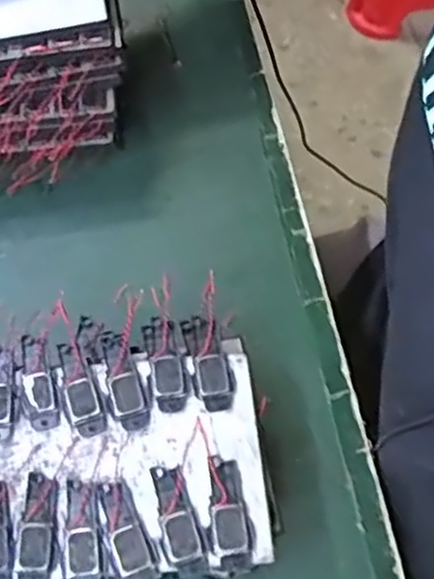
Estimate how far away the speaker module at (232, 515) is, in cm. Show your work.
Edge pixels: (219, 458), (232, 571)
True size ≈ 4.3 cm
Size in the image = √((232 - 219)² + (571 - 458)²) = 114 px
Focal length ≈ 700 px
Depth = focal length · true size / size in the image = 700 · 4.3 / 114 = 26.4 cm
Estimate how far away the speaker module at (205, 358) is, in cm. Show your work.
Edge pixels: (198, 316), (221, 411)
True size ≈ 4.0 cm
Size in the image = √((221 - 198)² + (411 - 316)²) = 98 px
Depth = focal length · true size / size in the image = 700 · 4.0 / 98 = 28.6 cm
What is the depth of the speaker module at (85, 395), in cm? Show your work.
Edge pixels: (68, 344), (91, 436)
True size ≈ 3.9 cm
Size in the image = √((91 - 68)² + (436 - 344)²) = 95 px
Depth = focal length · true size / size in the image = 700 · 3.9 / 95 = 28.7 cm
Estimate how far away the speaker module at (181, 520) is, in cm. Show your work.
Edge pixels: (175, 467), (191, 572)
True size ≈ 4.0 cm
Size in the image = √((191 - 175)² + (572 - 467)²) = 106 px
Depth = focal length · true size / size in the image = 700 · 4.0 / 106 = 26.4 cm
